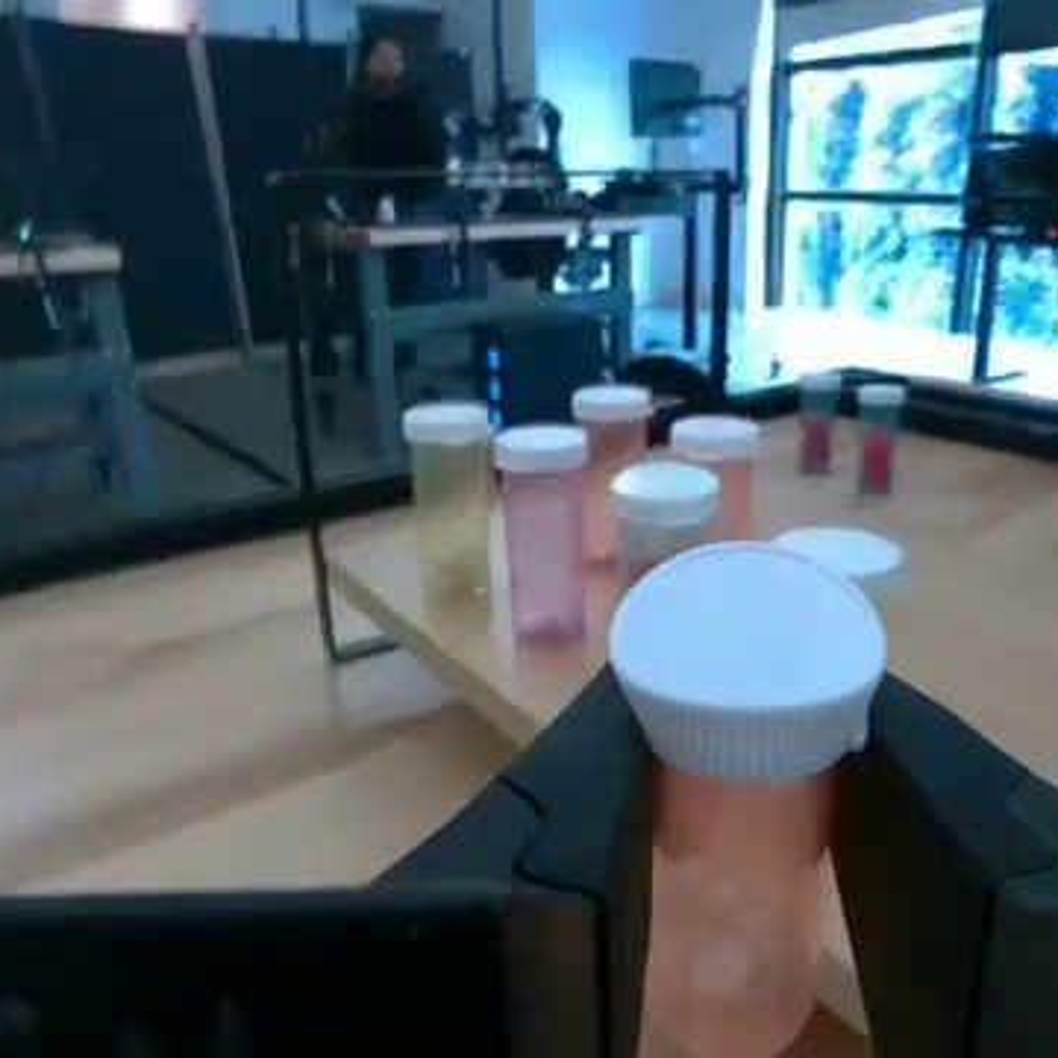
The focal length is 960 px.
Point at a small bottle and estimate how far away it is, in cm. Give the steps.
Position in the image: (542, 451)
Edge pixels: (542, 427), (542, 639)
Size in pixels = 639 - 427 = 212 px
True size ≈ 6.3 cm
Depth = focal length × true size / size in pixels = 960 × 6.3 / 212 = 28.5 cm
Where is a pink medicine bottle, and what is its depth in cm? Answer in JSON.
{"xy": [742, 633], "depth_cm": 8.9}
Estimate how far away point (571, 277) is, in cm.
327.6
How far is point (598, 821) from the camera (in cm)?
6.9
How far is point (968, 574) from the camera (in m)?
0.342
